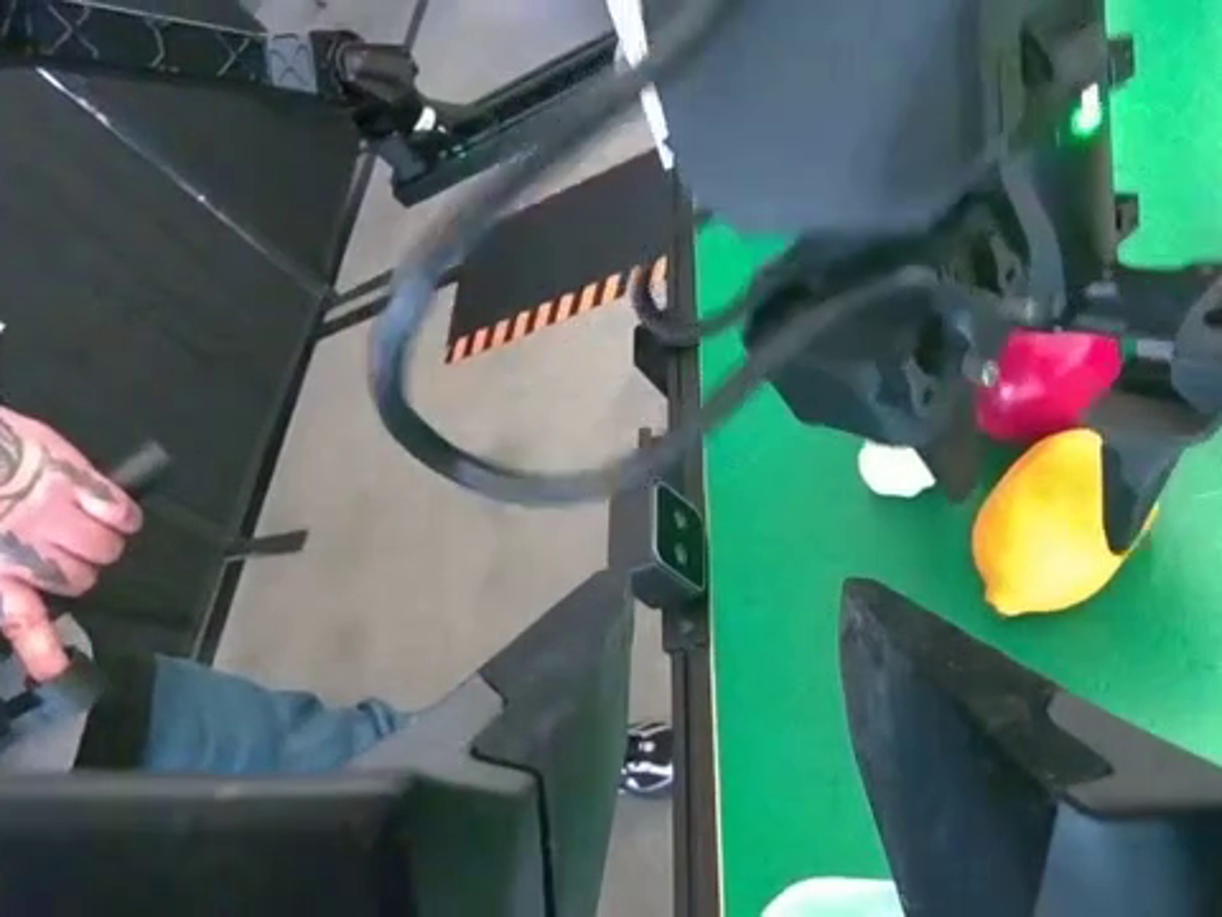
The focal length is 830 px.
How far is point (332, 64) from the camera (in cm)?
62.1
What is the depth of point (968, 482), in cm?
31.1
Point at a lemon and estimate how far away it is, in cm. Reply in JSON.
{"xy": [1045, 559], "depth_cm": 28.3}
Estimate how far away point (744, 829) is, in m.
0.326
